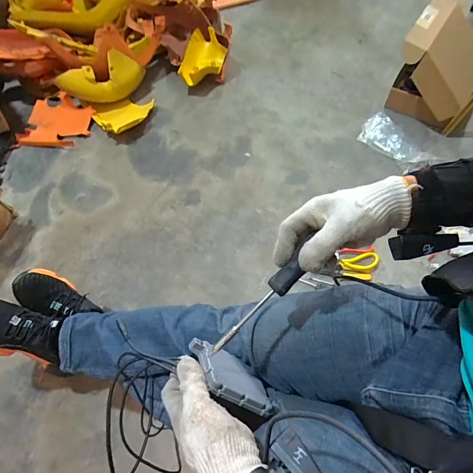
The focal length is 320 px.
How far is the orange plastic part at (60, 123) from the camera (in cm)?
121.7
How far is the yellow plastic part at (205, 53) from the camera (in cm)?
129.3
